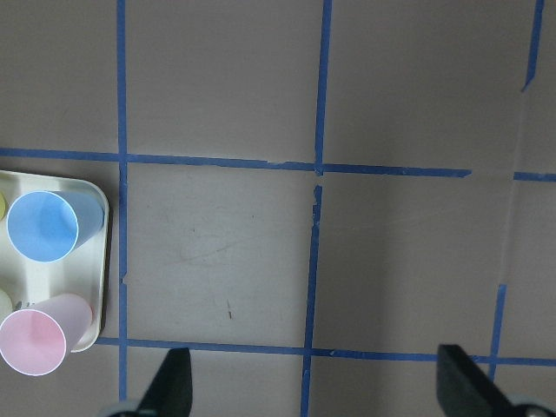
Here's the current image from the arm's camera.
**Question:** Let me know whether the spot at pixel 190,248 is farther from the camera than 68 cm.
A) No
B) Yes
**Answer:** A

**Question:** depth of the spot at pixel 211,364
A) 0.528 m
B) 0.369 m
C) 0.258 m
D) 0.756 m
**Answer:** A

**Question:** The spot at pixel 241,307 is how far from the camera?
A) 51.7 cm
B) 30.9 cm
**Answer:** A

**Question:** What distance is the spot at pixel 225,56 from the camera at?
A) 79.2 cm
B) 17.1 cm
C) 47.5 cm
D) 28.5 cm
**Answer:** C

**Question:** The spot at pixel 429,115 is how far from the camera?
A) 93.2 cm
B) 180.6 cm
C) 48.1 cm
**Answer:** C

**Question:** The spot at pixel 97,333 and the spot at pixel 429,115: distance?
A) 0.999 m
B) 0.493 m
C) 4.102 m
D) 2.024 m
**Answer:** B

